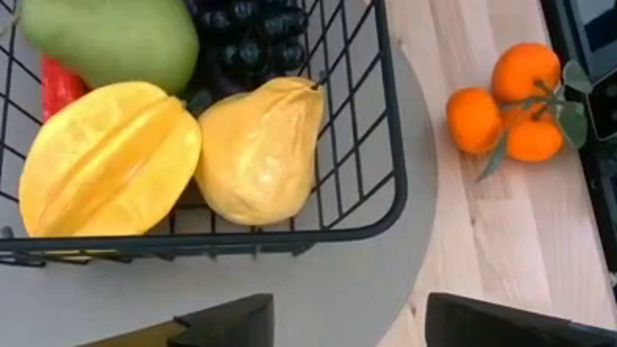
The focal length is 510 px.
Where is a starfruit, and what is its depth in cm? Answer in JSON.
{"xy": [116, 150], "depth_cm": 25.8}
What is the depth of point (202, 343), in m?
0.065
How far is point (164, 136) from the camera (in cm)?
27.3
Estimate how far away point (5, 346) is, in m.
0.301
